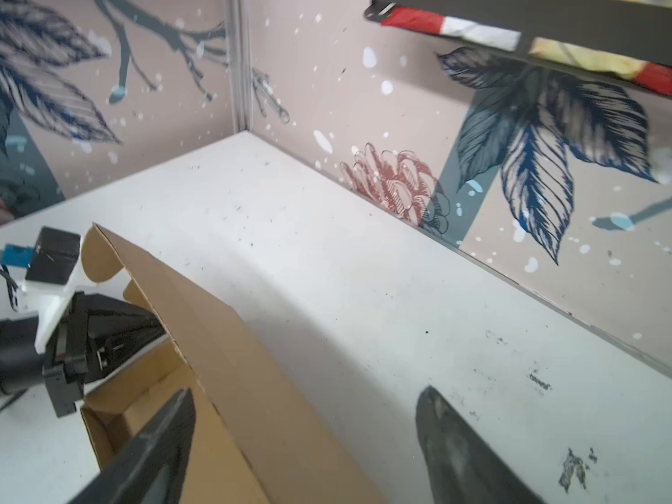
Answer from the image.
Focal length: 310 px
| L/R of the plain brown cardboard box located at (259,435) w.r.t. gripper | Left. |
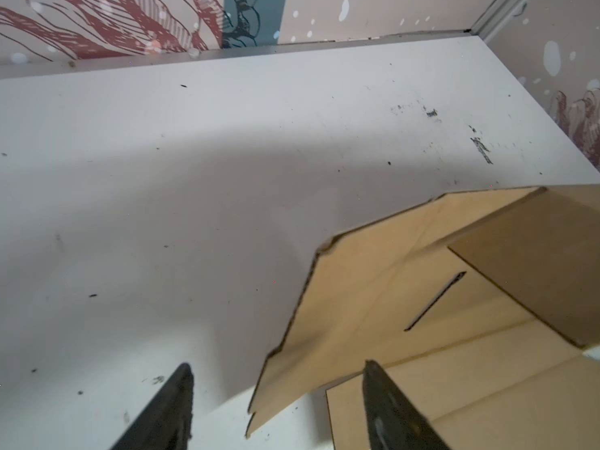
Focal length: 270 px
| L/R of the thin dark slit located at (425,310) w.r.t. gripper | Right. |
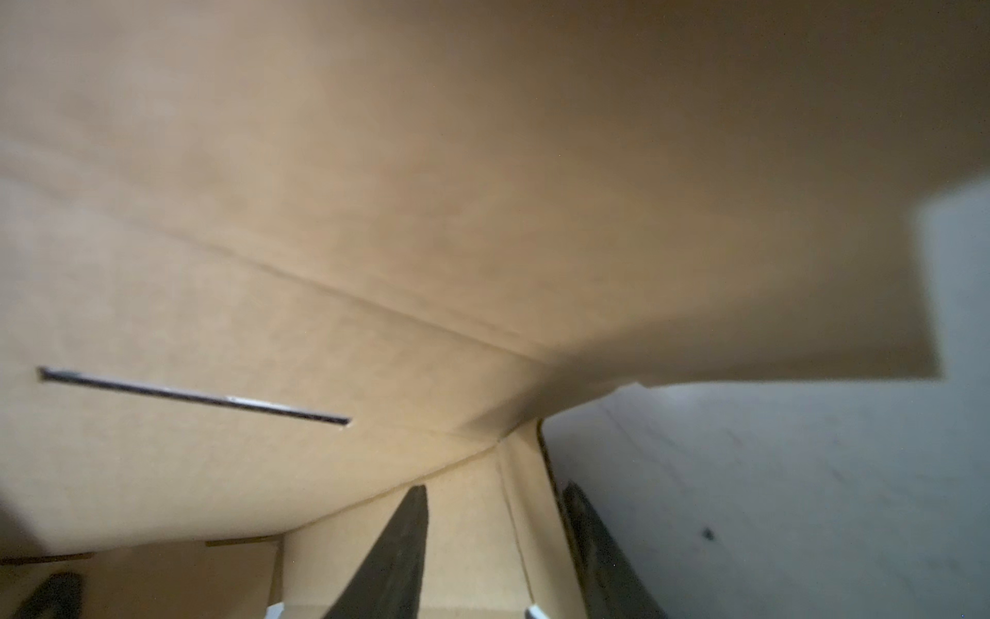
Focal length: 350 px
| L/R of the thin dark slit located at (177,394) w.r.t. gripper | Left. |
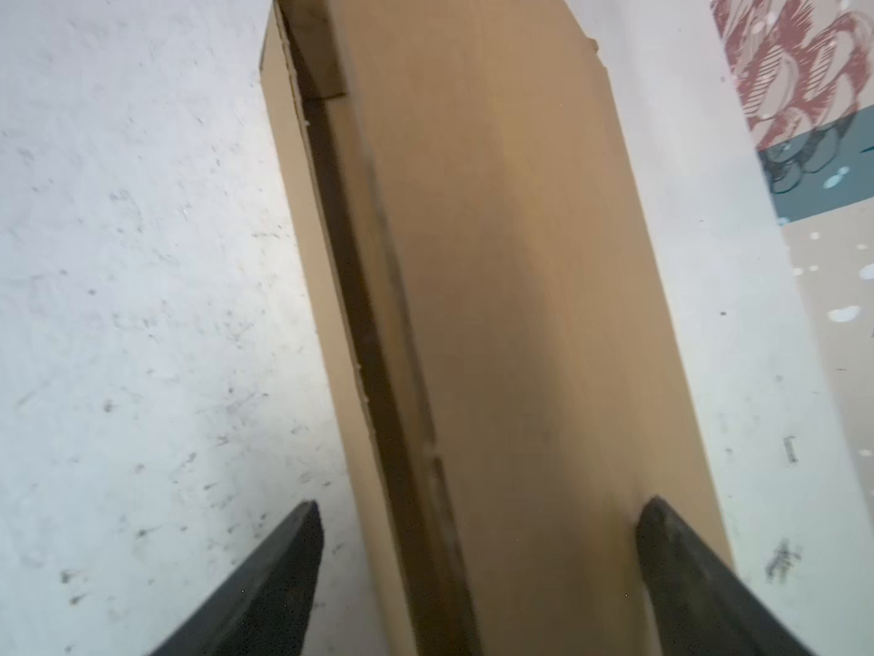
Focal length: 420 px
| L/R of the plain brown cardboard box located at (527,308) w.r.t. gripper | Right. |
